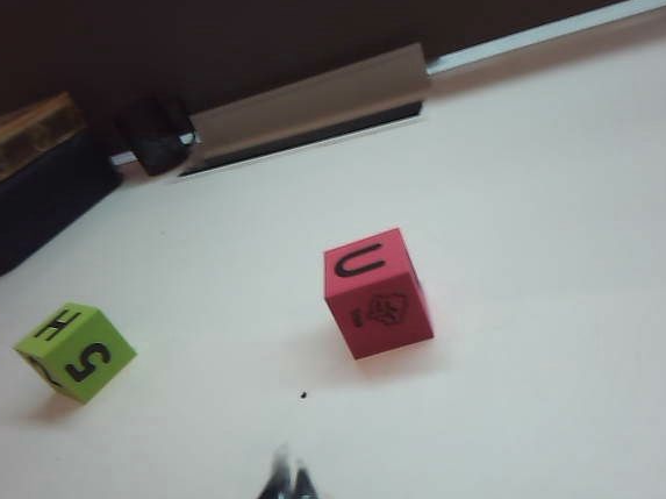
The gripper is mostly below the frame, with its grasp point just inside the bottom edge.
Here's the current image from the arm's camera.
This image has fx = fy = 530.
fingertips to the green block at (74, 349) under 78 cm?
yes
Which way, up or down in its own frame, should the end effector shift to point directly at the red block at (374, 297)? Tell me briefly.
Shift down.
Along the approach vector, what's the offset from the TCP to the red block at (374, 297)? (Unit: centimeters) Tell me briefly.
The red block at (374, 297): 18.3 cm.
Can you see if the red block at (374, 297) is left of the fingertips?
no
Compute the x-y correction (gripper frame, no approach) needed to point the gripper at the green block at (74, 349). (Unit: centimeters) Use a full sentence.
It's 18.7 cm to the left and 16.3 cm down in the gripper's frame.
